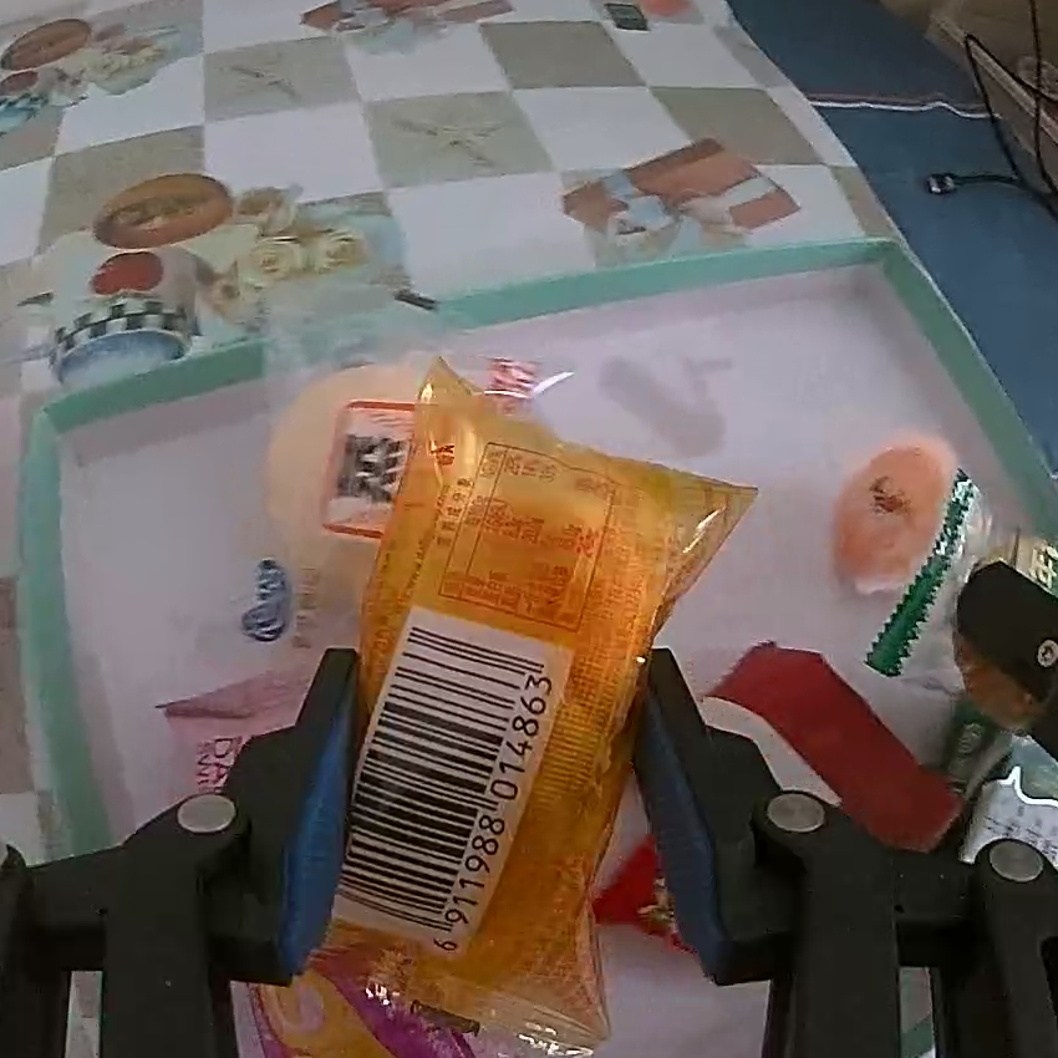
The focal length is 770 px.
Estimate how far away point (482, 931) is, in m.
0.099
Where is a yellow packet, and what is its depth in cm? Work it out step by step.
Pixel: (532, 560)
Endpoints: (360, 666), (630, 740)
Size in pixels = √((630 - 360)² + (740 - 666)²) = 280 px
True size ≈ 4.1 cm
Depth = focal length × true size / size in pixels = 770 × 4.1 / 280 = 11.3 cm
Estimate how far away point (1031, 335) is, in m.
0.283
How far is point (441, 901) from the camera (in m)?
0.100
